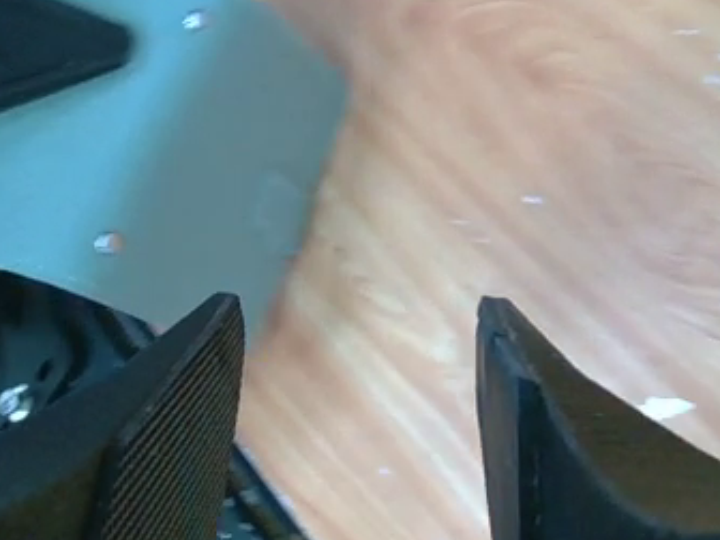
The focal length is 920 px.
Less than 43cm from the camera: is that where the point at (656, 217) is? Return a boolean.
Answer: true
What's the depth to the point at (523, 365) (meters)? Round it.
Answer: approx. 0.11m
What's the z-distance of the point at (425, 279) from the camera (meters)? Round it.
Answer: approx. 0.31m
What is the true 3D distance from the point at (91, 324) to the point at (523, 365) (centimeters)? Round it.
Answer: approx. 31cm
